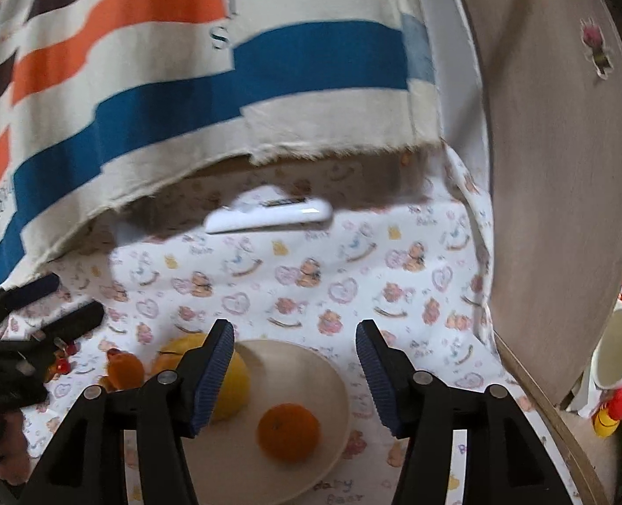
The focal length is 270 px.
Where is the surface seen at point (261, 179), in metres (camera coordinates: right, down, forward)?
(-0.073, -0.111, 0.392)

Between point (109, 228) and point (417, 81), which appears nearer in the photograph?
point (417, 81)

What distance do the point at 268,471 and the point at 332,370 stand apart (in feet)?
0.370

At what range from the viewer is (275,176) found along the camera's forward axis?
39.2 cm

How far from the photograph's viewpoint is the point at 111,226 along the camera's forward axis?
289 millimetres

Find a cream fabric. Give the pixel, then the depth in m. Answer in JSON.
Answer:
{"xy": [208, 90], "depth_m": 0.257}

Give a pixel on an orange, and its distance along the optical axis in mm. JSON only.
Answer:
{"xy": [289, 432], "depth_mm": 167}

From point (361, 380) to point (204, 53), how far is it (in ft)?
1.362

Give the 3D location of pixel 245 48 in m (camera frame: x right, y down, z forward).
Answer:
(-0.054, -0.177, 0.179)

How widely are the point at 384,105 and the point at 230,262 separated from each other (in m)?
0.226

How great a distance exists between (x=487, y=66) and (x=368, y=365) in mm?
340

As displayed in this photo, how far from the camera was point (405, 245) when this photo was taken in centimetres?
30.8

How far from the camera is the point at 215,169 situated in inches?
15.61

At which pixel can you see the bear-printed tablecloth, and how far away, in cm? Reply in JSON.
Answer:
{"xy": [383, 275], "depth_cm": 31.8}

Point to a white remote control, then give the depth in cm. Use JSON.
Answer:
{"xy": [269, 216], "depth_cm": 27.4}

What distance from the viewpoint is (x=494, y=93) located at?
0.713 feet

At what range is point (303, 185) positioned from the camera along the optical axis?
38.2 cm

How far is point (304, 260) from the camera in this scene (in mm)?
302

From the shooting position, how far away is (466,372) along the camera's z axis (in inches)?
9.93

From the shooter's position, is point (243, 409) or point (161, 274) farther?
point (161, 274)

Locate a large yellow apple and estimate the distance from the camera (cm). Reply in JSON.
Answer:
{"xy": [232, 383], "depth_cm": 20.3}

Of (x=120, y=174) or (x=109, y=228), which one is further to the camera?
(x=109, y=228)

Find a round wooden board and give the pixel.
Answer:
[558,178]
